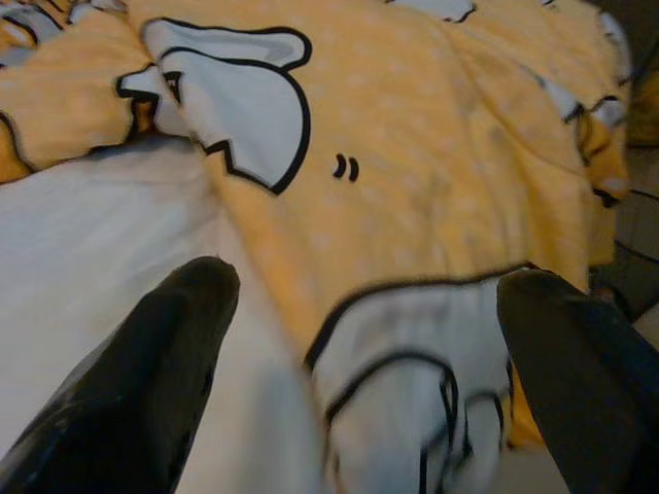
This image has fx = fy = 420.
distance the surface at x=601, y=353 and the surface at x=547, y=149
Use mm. ~292 millimeters
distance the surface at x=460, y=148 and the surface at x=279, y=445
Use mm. ~209 millimeters
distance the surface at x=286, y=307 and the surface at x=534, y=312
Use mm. ~127 millimeters
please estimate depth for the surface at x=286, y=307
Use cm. ~19.4 centimeters
